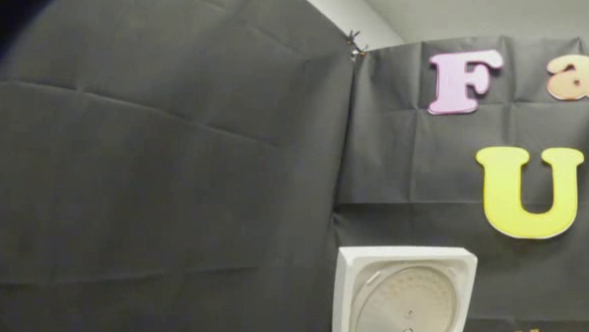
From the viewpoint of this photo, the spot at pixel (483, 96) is 101.3 centimetres away.
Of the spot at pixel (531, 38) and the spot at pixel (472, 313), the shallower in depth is the spot at pixel (472, 313).
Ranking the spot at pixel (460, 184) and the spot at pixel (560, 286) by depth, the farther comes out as the spot at pixel (460, 184).
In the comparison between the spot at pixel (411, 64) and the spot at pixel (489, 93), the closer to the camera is the spot at pixel (489, 93).
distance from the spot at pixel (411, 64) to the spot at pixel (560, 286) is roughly 118.6 centimetres
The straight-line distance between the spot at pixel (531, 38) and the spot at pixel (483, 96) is 43.1 centimetres.
